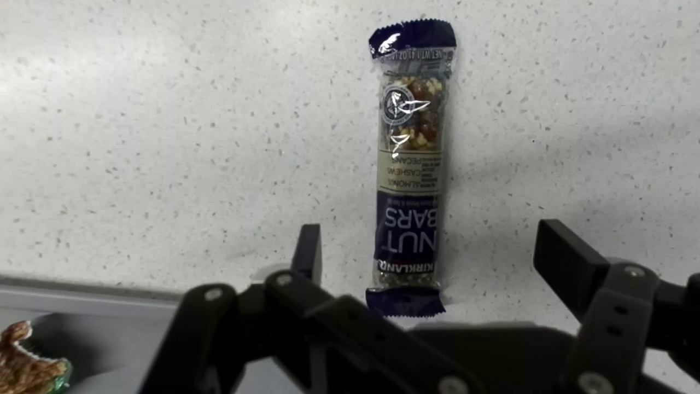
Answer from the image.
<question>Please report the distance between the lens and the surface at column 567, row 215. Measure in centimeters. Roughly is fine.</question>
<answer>about 24 centimeters</answer>
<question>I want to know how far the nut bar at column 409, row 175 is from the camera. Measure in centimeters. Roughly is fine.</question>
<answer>about 21 centimeters</answer>
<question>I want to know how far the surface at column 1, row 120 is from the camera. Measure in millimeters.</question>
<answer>about 212 millimeters</answer>
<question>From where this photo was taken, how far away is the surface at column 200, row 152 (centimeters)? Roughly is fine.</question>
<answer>about 22 centimeters</answer>
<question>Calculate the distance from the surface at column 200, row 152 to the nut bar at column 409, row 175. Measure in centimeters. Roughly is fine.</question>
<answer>about 12 centimeters</answer>
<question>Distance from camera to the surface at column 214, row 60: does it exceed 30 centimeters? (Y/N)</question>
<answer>N</answer>
